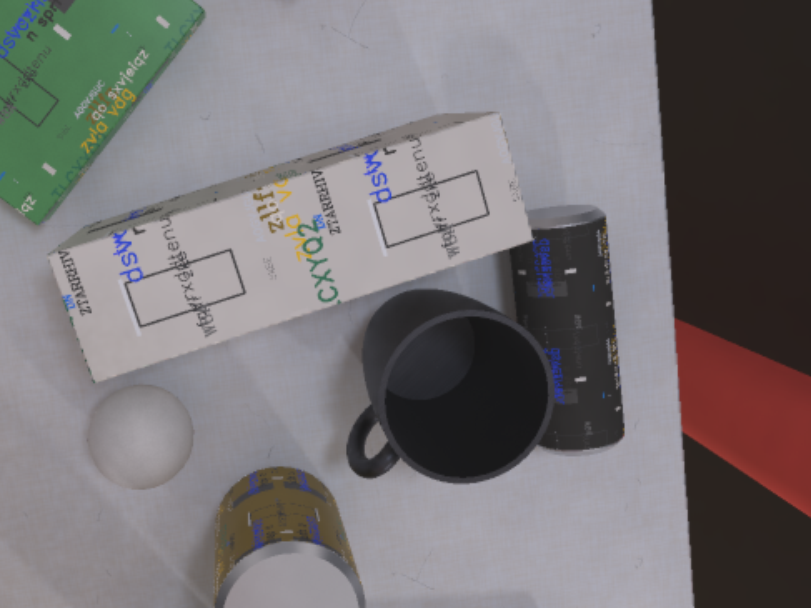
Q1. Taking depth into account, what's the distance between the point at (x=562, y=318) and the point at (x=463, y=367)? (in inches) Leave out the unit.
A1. 3

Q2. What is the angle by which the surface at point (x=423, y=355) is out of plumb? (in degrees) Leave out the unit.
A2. 90

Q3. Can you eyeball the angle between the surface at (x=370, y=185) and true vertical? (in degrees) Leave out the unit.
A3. 90

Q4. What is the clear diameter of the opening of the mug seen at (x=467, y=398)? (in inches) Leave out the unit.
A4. 3

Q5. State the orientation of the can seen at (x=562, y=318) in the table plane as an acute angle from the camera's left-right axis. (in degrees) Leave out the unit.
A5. 83

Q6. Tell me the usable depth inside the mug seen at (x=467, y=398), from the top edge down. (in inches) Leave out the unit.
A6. 4

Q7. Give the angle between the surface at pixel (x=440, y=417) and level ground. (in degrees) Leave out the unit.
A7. 83

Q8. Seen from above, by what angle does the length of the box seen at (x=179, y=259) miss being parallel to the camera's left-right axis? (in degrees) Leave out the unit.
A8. 16

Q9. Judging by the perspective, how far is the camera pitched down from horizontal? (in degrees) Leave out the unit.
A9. 75

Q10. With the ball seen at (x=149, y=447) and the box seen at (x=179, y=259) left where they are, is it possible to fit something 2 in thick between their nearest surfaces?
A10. no

